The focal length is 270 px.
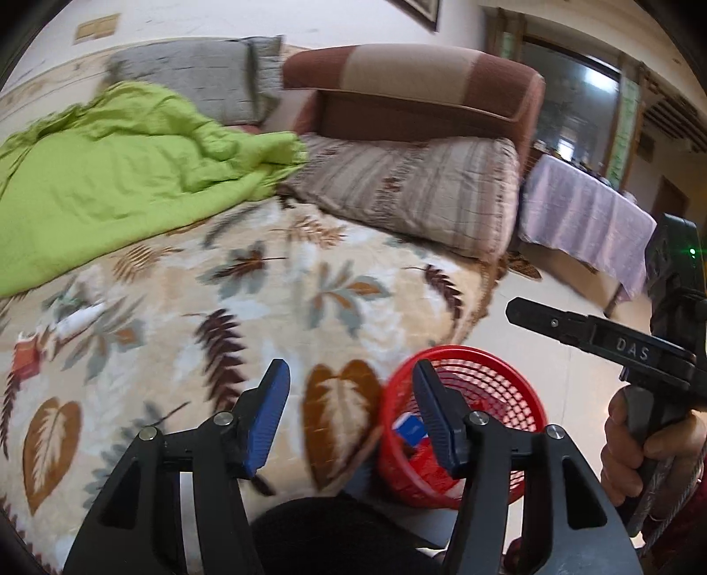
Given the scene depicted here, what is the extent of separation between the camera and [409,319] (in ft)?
1.230

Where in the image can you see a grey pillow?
(199,75)

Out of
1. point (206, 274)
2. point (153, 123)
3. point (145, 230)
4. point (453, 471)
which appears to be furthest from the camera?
point (153, 123)

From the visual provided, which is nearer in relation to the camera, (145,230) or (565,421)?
(145,230)

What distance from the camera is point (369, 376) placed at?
29.7 centimetres

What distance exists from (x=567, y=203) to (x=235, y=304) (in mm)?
1826

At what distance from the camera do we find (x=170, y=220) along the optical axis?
0.488 metres

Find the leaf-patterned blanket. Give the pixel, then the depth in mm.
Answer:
(265, 310), 346 mm

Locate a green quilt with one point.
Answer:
[111, 177]

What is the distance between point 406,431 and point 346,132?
3.003 ft

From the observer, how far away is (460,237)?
0.491 m

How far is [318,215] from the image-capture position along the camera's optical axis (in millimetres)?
602

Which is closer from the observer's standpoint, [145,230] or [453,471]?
[453,471]

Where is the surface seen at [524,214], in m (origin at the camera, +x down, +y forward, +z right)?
(-0.509, 1.427, 1.094)

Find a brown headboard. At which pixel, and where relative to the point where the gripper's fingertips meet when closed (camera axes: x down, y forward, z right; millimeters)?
(420, 84), offset (-605, 429, 186)

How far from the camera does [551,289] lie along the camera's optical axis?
1392 mm

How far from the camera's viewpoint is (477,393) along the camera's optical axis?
0.339m

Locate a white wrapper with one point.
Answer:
[82,319]

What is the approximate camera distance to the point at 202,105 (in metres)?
0.626

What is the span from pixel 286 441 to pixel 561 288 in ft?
6.239

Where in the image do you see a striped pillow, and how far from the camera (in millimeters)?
[420, 190], 549 millimeters

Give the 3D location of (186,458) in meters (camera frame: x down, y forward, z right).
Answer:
(0.050, 0.060, -0.051)

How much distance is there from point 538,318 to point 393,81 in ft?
2.533
